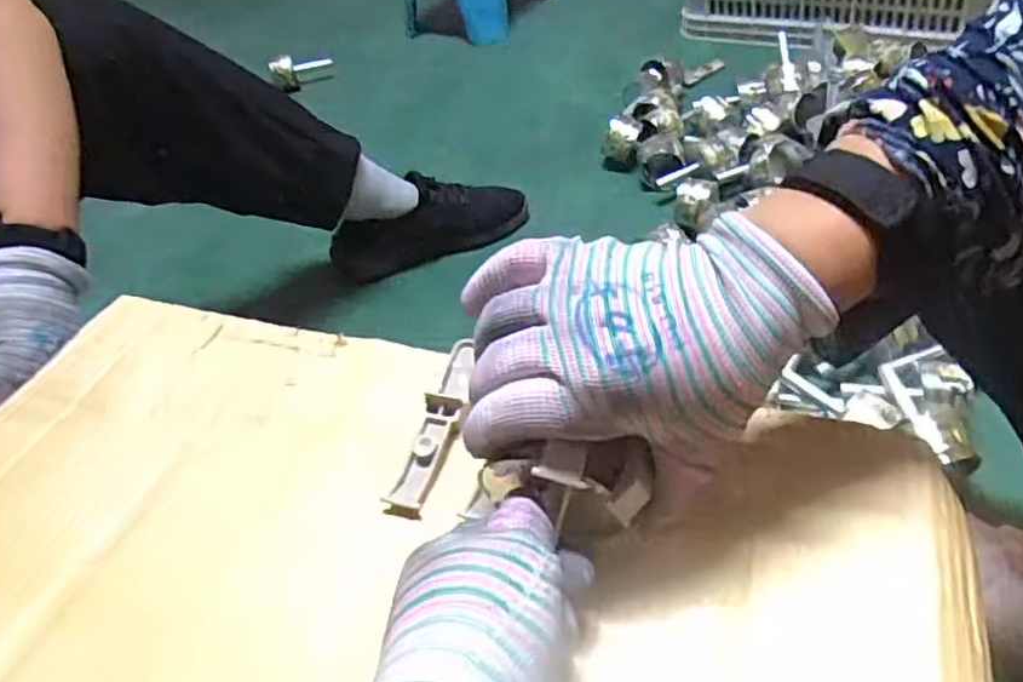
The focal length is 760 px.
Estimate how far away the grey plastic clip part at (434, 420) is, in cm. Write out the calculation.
Edges: (471, 342), (400, 517)
Actual span ≈ 9.2 cm
Span in pixels = √((471 − 400)² + (517 − 342)²) = 189 px
Depth = focal length × actual span / span in pixels = 760 × 9.2 / 189 = 37.0 cm
